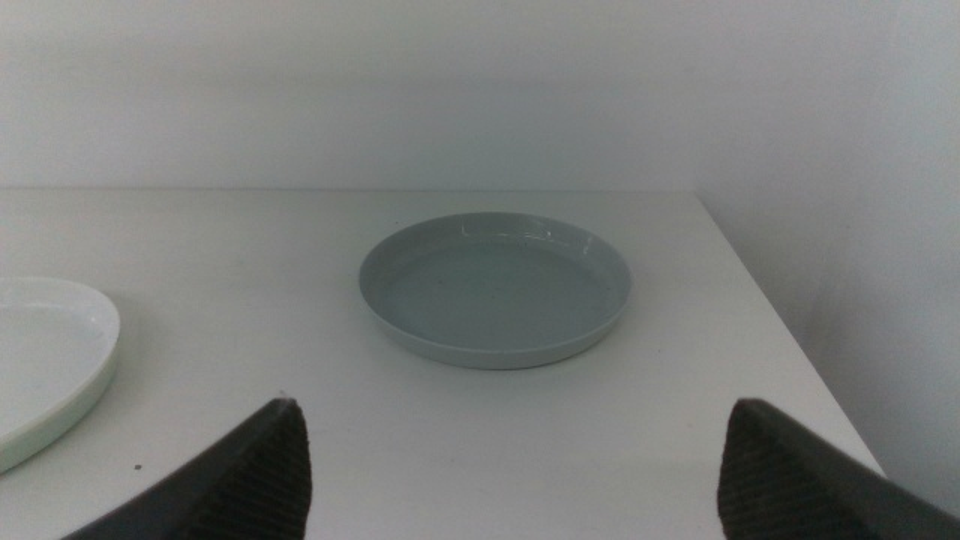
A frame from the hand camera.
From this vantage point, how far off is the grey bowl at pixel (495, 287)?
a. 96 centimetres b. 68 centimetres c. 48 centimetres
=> c
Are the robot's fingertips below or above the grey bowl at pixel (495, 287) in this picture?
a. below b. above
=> a
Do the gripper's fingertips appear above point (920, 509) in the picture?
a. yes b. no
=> a
